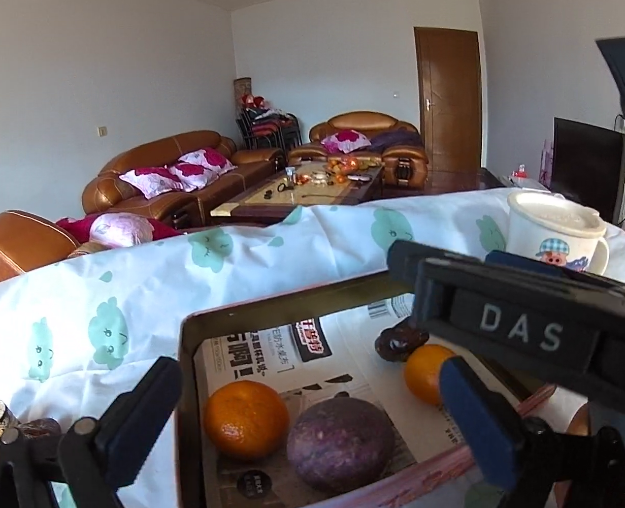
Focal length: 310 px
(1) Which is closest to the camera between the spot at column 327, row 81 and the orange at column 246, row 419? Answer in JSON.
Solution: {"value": "orange at column 246, row 419"}
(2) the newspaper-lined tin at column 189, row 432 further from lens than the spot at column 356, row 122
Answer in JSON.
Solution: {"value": false}
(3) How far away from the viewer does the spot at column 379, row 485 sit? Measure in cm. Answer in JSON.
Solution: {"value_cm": 9.1}
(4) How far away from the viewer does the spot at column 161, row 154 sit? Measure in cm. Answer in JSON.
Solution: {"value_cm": 261.4}
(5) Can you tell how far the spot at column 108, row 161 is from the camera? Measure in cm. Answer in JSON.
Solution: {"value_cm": 229.1}
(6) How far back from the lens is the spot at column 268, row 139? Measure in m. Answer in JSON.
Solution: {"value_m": 3.877}
